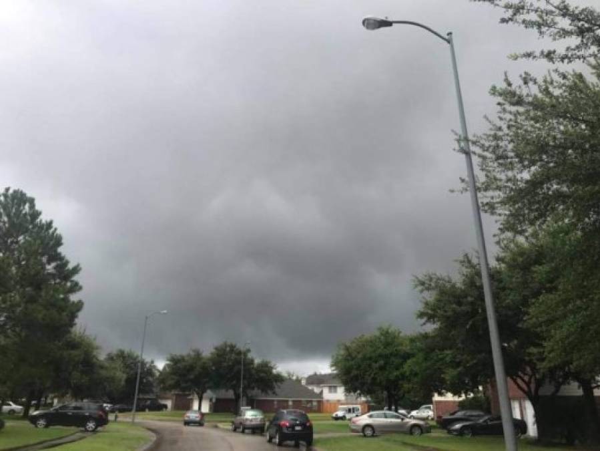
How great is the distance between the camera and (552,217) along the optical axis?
34.2 ft

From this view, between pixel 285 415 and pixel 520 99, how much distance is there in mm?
20336

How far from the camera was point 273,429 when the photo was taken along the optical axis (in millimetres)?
26344

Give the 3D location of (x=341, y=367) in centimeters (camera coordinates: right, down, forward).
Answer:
(378, 1299, 4791)

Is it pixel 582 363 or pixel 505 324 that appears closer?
pixel 582 363

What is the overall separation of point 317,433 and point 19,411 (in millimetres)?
52586

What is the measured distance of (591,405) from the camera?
26.1 metres

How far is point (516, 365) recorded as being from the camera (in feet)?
84.2

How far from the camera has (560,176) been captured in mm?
9445

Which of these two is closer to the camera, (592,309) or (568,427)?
(592,309)

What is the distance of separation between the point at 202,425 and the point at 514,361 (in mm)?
30502

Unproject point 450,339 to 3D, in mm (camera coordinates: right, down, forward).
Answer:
(7361, 5537, 25594)

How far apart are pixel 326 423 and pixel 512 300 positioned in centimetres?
3110

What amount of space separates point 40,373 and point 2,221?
11789 millimetres

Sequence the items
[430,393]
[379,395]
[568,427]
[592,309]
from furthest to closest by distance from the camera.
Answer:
1. [379,395]
2. [430,393]
3. [568,427]
4. [592,309]

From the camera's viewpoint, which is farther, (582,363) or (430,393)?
(430,393)

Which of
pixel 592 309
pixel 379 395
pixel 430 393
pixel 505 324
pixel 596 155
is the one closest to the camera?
pixel 596 155

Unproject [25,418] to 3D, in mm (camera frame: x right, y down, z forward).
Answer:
(-25794, 18138, 49312)

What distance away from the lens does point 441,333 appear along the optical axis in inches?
1017

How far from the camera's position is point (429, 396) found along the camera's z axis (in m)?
40.2

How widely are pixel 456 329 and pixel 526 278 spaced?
16.2 feet

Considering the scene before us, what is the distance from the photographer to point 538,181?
10.0m

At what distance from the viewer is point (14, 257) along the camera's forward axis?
1213 inches
